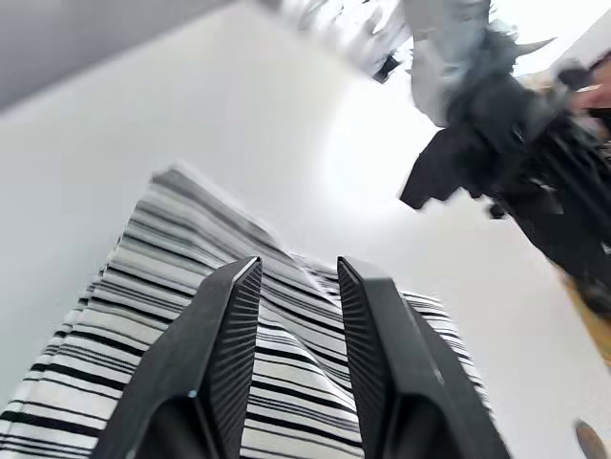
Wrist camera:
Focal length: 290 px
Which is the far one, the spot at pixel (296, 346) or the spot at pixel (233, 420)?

the spot at pixel (296, 346)

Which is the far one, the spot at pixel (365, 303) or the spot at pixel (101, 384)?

the spot at pixel (101, 384)

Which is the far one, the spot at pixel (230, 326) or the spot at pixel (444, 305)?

the spot at pixel (444, 305)

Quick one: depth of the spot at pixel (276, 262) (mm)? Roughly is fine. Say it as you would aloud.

two hundred thirty-six millimetres

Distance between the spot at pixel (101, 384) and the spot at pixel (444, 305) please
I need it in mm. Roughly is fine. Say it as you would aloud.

three hundred one millimetres

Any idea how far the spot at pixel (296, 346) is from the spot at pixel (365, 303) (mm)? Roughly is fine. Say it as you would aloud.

one hundred forty-three millimetres

